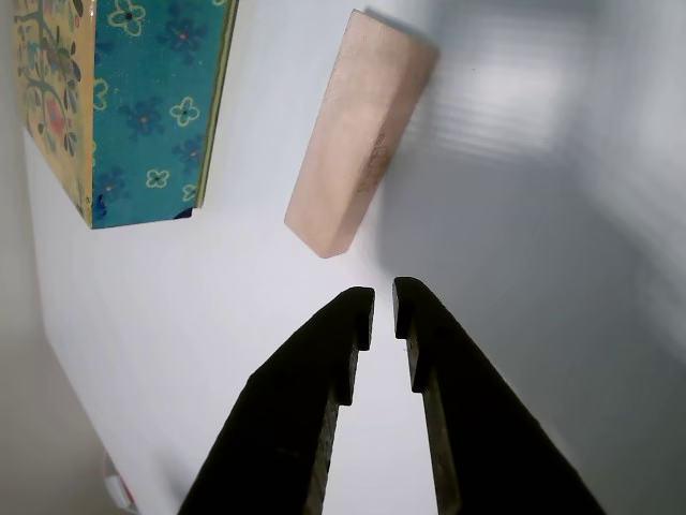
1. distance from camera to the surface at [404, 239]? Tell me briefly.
I'd say 7 inches.
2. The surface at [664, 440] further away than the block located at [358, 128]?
no
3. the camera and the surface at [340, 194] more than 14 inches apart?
no
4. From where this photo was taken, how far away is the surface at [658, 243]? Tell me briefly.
5 inches, roughly.
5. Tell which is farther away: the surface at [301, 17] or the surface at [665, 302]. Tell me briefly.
The surface at [301, 17], it's more distant.
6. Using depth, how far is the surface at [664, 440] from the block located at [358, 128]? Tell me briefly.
5 inches
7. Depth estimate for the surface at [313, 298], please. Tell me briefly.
Depth: 8 inches.
